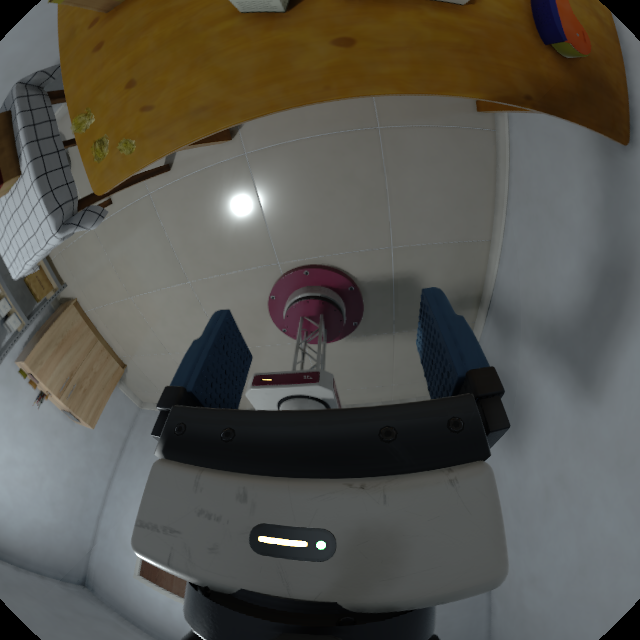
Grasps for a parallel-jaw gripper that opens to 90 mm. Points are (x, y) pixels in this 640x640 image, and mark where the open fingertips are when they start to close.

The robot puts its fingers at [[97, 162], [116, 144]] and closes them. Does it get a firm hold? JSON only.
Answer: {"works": true}

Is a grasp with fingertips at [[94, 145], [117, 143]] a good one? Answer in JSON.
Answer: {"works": true}

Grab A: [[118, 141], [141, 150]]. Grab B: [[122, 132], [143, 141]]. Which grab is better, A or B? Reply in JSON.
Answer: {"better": "A", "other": "slips"}

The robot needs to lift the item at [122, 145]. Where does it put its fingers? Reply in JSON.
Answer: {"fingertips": [[127, 155], [133, 134]]}

